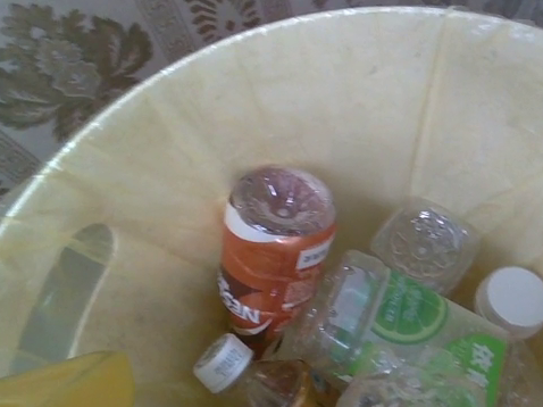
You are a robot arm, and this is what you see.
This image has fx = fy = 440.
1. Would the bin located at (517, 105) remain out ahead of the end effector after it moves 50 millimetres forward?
yes
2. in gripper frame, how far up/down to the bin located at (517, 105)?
up by 27 millimetres
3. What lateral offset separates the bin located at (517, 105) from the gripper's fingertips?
right by 77 millimetres
